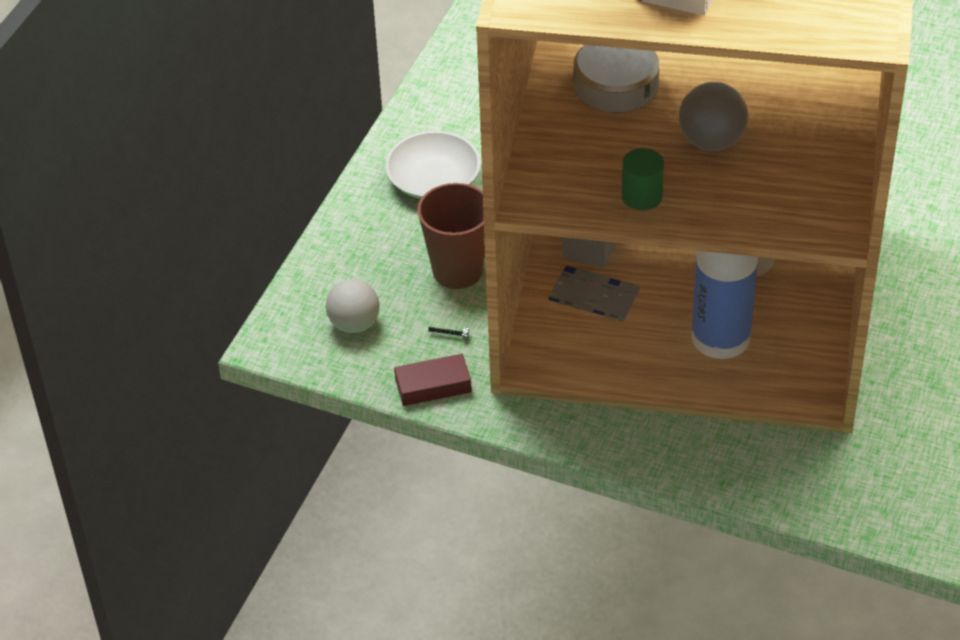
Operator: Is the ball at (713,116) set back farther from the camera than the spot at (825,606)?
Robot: nope
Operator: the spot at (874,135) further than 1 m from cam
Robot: yep
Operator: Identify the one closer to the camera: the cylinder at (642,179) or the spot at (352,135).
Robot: the cylinder at (642,179)
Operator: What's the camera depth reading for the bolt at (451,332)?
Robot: 2.29 m
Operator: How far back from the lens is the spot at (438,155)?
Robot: 2.48 m
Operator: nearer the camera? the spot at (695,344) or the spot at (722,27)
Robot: the spot at (722,27)
